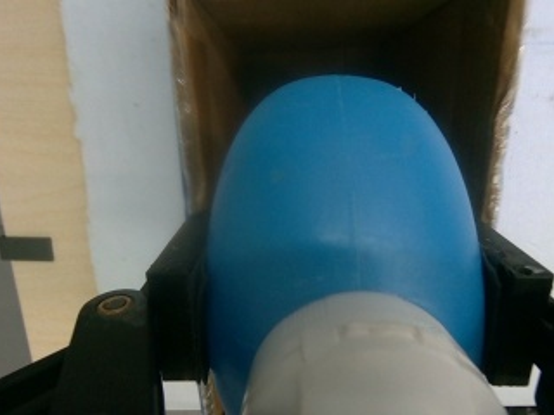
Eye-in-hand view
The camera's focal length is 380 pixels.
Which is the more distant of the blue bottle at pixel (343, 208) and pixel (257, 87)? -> Pixel (257, 87)
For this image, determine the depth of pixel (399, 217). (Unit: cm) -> 7.3 centimeters
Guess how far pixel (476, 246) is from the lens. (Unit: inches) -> 3.1 inches
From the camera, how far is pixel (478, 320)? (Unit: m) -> 0.076 meters
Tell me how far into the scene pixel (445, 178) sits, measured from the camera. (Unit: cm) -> 8.0 centimeters
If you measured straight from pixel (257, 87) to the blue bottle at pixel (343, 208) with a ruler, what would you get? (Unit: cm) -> 21.7 centimeters
